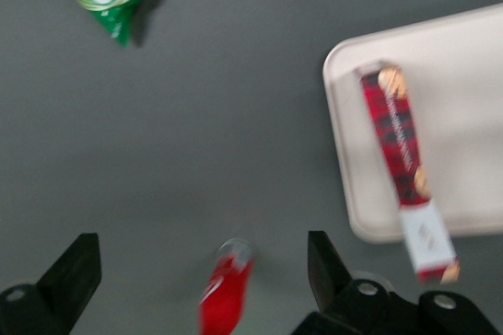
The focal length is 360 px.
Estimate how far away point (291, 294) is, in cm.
51.6
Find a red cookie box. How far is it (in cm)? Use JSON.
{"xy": [404, 160], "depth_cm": 36.2}
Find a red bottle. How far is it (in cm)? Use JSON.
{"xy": [225, 298], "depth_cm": 41.9}
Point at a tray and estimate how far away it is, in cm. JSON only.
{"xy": [474, 77], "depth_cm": 39.1}
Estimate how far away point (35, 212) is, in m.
0.580
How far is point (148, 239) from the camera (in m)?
0.545
